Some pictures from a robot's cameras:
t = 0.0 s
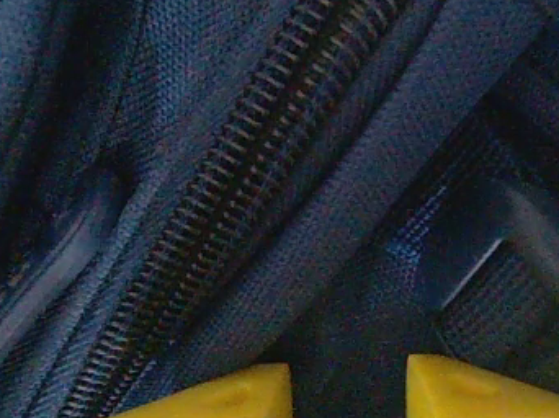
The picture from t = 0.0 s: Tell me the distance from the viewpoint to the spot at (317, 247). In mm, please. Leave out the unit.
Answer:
74
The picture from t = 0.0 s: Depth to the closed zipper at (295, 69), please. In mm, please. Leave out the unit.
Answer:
68
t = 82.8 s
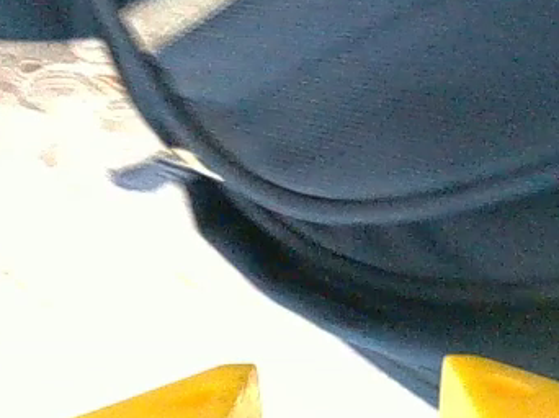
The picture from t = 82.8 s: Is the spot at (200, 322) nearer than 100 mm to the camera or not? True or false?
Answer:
False
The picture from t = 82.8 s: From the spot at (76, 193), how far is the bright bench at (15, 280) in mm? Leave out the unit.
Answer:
64
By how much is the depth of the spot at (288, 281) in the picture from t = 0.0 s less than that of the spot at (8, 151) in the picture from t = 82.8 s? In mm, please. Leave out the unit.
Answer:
224
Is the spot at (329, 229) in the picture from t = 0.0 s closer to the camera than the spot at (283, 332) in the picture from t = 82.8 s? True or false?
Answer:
True
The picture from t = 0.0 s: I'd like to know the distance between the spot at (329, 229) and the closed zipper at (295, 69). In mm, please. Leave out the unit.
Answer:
19
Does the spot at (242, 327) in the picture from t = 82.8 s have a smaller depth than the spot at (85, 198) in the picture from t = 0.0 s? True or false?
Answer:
False
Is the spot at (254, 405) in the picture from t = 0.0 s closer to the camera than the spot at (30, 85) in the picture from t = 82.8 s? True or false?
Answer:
True
